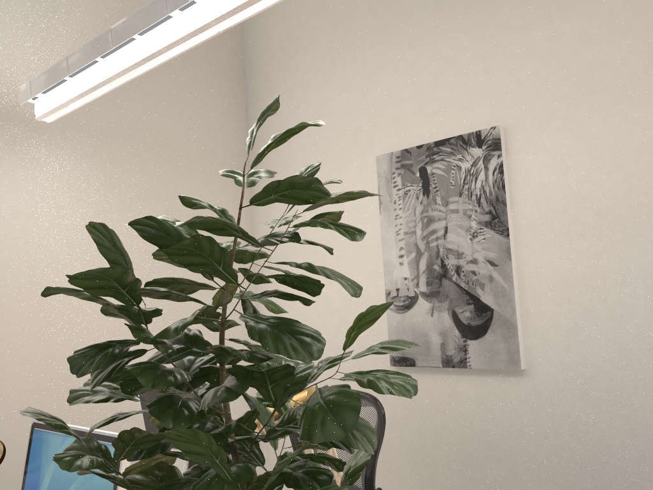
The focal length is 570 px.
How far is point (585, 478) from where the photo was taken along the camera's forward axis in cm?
252

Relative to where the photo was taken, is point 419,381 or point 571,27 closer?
point 571,27

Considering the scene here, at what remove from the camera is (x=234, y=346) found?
3.67 metres

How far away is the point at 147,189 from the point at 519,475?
8.19ft

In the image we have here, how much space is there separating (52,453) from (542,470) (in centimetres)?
212

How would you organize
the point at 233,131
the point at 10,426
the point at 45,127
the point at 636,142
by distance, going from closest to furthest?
the point at 636,142
the point at 10,426
the point at 45,127
the point at 233,131

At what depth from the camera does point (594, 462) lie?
2494 mm

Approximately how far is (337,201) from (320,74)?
304 centimetres

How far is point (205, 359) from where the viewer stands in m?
0.90

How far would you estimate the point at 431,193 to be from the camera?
9.81 feet

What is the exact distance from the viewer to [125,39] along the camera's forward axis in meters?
1.94

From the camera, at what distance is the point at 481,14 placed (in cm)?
289

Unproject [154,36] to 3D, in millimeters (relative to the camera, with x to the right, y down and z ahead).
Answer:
(-589, -746, 1938)

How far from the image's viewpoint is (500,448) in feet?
9.06

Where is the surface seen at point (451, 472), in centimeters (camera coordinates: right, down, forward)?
(65, 113, 292)

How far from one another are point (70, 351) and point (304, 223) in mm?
2567

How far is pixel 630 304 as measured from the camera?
2423 mm

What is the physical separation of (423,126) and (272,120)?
1.18m

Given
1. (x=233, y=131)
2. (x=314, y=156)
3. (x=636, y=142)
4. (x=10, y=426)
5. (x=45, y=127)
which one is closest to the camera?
(x=636, y=142)

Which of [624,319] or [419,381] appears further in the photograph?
[419,381]

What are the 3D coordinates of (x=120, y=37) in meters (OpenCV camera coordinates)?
(-0.71, -0.74, 1.95)

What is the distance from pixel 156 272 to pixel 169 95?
1.10 meters
